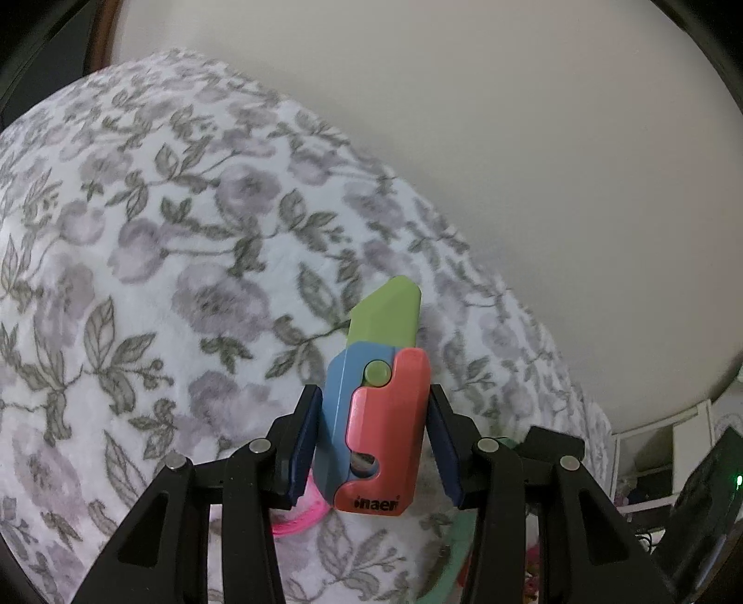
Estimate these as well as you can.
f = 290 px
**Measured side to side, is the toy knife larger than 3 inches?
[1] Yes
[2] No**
2

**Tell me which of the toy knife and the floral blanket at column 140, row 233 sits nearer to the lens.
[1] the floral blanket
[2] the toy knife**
2

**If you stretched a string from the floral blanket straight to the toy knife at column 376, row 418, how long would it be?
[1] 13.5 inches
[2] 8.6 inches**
2

